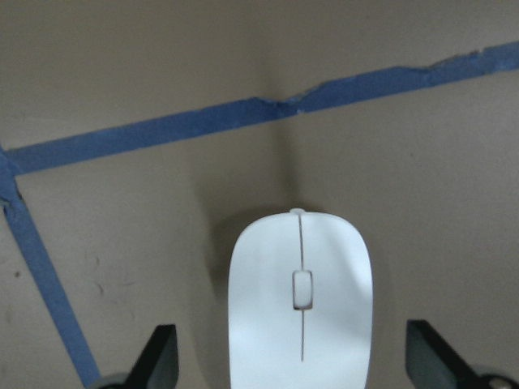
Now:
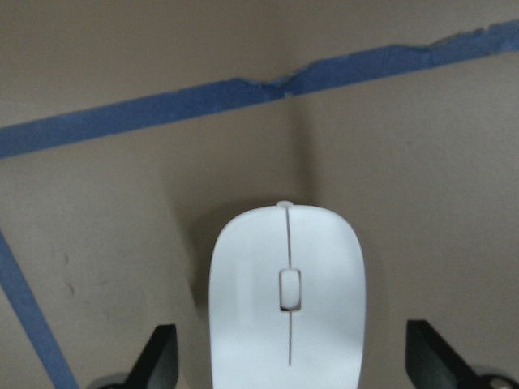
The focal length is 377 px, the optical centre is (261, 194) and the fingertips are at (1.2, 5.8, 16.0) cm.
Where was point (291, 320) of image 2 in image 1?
[304, 318]
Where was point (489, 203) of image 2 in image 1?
[488, 211]
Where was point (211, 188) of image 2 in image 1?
[230, 196]
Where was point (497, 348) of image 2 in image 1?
[496, 348]
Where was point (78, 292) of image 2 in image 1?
[107, 292]
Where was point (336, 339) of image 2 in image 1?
[345, 336]
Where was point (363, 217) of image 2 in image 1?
[370, 223]
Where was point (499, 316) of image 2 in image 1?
[499, 317]
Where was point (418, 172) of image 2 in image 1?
[420, 181]
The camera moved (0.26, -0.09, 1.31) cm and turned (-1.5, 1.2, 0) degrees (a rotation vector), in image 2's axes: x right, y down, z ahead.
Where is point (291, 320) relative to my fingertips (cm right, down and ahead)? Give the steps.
Same point in image 1: (304, 318)
Lens distortion: small
Without the rotation = (304, 318) rotated by (1.5, -1.2, 0) degrees = (296, 307)
Disparity in y = 307 - 320 = -13 px
Pixels from centre = 307 - 194 = 113 px
Depth = (focal length * move down - pixels from centre * move ahead) / disparity = (377 * (-0.09) - 113 * 1.31) / (-13) = (-33.93 - 148.03) / (-13) = -181.96 / (-13) = 14.0 cm
Right of the camera = (x - centre x) * depth / focal length = (291 - 261) * 14.0 / 377 = 1.1 cm
Down from the camera = (y - centre y) * depth / focal length = (320 - 194) * 14.0 / 377 = 4.7 cm
From the fingertips = (right, down, depth) - fingertips = (1.1, 4.7, 14.0) - (1.2, 5.8, 16.0) = (-0.1, -1.1, -2.0) cm
If I closed now, would that point be between the fingertips? maybe
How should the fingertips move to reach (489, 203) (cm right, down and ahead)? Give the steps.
Same point in image 1: (488, 211)
Lens distortion: small
Without the rotation = (488, 211) rotated by (1.5, -1.2, 0) degrees = (477, 201)
Disparity in x = 477 - 489 = -12 px
Pixels from centre = 477 - 261 = 216 px
Depth = (focal length * move right - pixels from centre * move ahead) / disparity = (377 * 0.26 - 216 * 1.31) / (-12) = (98.02 - 282.96) / (-12) = -184.94 / (-12) = 15.4 cm
Right of the camera = (x - centre x) * depth / focal length = (489 - 261) * 15.4 / 377 = 9.3 cm
Down from the camera = (y - centre y) * depth / focal length = (203 - 194) * 15.4 / 377 = 0.4 cm
From the fingertips = (right, down, depth) - fingertips = (9.3, 0.4, 15.4) - (1.2, 5.8, 16.0) = (8.1, -5.4, -0.6) cm
If I closed now, would that point be between the fingertips? no
